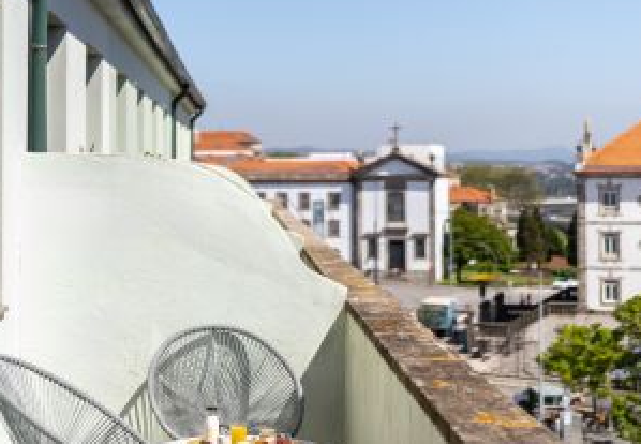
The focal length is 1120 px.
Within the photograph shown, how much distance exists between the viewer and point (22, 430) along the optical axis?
4733 mm

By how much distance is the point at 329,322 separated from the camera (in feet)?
20.6

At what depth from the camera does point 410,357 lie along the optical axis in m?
4.15

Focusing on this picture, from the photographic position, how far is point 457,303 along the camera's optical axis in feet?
235

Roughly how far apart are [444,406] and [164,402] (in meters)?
3.15

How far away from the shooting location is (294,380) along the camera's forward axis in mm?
6033

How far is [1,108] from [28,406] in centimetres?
152

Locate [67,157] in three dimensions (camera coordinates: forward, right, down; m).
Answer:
(6.13, -1.40, -0.35)

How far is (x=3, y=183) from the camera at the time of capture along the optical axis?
18.8 ft

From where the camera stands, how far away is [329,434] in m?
6.30

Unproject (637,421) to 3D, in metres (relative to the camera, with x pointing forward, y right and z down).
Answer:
(37.19, 10.36, 6.52)

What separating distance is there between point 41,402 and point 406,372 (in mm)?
2482

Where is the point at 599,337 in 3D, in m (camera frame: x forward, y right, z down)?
(42.15, 10.33, 4.30)

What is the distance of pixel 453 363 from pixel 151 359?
2.65 m

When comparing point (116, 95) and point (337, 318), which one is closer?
point (337, 318)

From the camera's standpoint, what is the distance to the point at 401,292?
77.0m

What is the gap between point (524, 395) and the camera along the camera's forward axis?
43460 millimetres

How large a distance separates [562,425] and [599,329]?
4.35m

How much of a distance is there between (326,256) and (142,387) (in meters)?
2.25
